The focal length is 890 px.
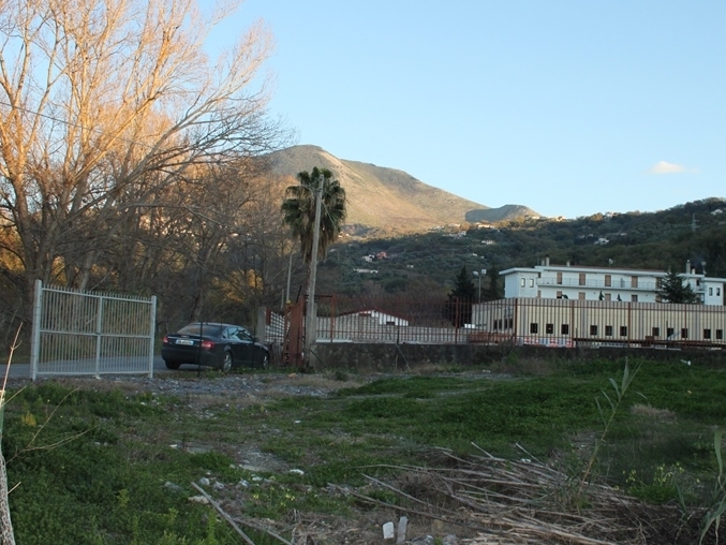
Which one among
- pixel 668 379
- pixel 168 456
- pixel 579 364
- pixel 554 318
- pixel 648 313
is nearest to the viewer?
pixel 168 456

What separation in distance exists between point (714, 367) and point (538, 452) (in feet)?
57.7

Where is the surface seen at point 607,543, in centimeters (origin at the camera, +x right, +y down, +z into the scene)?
(163, 180, 585)

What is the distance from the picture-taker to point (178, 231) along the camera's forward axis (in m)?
41.7

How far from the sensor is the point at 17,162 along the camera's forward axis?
100 ft

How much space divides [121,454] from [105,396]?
4.66 m

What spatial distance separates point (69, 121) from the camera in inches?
1246

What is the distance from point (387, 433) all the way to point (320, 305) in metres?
17.8

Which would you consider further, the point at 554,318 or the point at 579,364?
the point at 554,318

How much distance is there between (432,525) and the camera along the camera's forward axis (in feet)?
21.7

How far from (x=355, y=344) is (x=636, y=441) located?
17987mm

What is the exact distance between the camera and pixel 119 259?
130 feet

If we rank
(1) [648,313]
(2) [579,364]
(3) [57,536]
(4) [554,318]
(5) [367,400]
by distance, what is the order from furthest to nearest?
1. (1) [648,313]
2. (4) [554,318]
3. (2) [579,364]
4. (5) [367,400]
5. (3) [57,536]

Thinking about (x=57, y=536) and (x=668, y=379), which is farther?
(x=668, y=379)

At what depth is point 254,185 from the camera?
151 feet

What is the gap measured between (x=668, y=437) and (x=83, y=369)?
12.6 metres

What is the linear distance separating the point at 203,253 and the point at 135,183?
15.6m

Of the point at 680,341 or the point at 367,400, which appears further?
the point at 680,341

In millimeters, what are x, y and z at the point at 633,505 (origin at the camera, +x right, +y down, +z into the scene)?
(1992, 1721, 6459)

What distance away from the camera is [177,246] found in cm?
3899

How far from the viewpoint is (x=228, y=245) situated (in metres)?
53.2

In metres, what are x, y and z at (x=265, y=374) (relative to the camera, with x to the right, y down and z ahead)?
(-2.46, 2.59, 22.66)

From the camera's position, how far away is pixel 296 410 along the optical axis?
14079 millimetres
